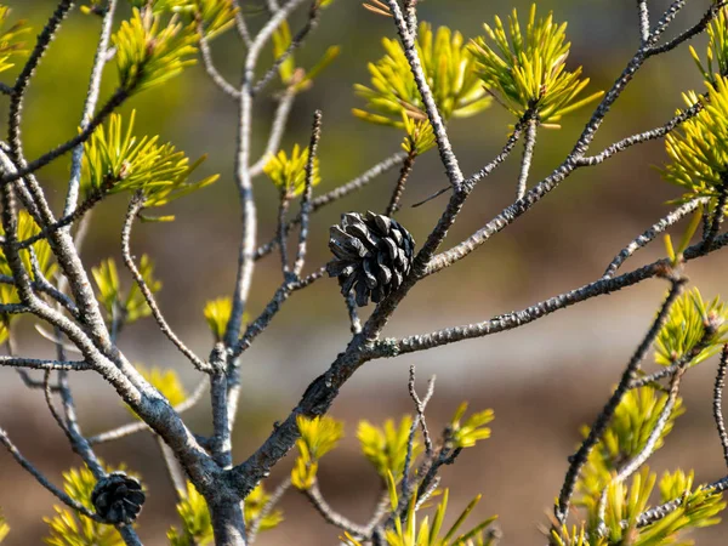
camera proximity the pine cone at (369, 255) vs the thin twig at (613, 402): the thin twig
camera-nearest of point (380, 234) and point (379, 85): point (380, 234)
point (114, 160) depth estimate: 49 cm
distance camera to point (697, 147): 45 cm
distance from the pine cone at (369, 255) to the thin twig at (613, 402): 13 cm
